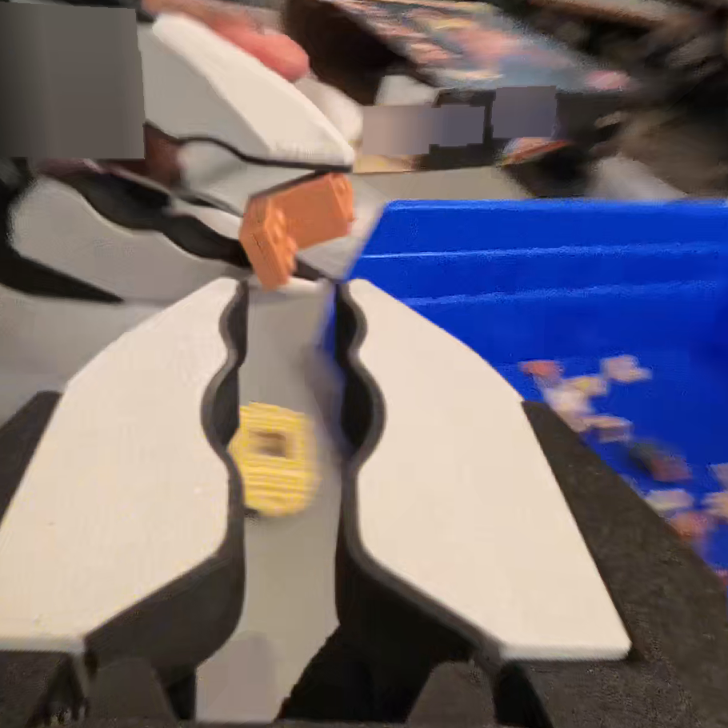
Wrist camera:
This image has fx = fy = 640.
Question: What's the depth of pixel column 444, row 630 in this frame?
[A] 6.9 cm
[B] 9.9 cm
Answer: A

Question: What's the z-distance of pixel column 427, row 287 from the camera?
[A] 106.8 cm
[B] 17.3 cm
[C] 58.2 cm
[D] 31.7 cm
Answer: D

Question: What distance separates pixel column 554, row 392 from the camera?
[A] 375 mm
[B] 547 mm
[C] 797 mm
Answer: A

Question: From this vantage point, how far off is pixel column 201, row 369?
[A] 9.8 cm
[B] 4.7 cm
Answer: A

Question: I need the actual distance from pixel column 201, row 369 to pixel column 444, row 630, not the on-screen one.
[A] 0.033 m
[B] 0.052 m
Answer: B

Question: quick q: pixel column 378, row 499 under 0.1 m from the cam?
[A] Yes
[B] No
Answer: A

